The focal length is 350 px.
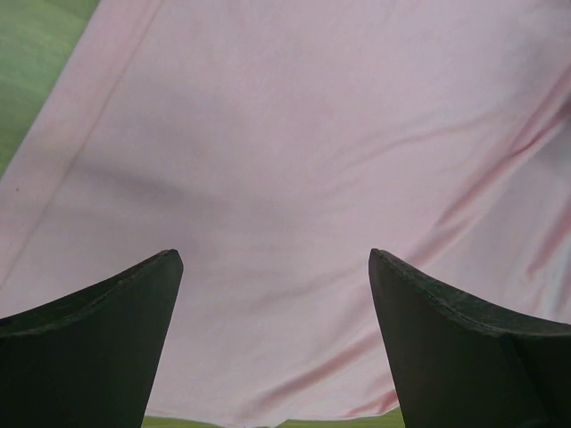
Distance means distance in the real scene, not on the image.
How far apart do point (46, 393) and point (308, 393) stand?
10.14 inches

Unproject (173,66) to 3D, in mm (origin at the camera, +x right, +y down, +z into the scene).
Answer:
(-63, -85, 192)

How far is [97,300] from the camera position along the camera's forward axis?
9.1 centimetres

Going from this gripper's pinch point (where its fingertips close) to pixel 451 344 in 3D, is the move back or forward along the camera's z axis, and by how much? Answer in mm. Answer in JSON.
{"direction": "back", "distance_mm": 71}

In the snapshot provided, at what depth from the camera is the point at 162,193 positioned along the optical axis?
0.675 ft

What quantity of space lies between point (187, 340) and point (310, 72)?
196 millimetres

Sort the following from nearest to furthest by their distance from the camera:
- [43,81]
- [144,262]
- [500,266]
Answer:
[144,262]
[43,81]
[500,266]

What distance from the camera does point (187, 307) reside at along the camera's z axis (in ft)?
0.753

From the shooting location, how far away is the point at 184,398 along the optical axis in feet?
0.802

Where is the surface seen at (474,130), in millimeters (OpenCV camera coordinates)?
(161, -76, 299)

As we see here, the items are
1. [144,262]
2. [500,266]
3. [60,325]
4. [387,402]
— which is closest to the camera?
[60,325]

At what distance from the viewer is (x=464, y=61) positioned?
0.908 ft

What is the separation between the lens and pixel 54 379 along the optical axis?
71 millimetres

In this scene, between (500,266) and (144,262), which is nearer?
(144,262)

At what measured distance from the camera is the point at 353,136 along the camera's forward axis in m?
0.251

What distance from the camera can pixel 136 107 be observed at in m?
0.190

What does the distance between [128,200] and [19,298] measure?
0.256 ft

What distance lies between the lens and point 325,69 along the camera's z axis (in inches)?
9.03

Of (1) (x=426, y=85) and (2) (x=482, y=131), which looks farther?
(2) (x=482, y=131)

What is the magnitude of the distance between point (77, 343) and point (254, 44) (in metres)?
0.187

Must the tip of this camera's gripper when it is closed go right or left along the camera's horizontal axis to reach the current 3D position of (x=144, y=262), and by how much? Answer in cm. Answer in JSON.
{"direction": "left", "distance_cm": 4.6}

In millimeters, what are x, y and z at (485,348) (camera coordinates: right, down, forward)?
(37, 24, 65)

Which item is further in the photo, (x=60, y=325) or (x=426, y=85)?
(x=426, y=85)

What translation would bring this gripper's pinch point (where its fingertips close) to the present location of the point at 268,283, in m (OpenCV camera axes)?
(-0.008, 0.030, 0.101)

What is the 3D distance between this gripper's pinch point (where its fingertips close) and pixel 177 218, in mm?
90

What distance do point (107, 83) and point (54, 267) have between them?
0.342 ft

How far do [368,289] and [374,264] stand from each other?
15.3 centimetres
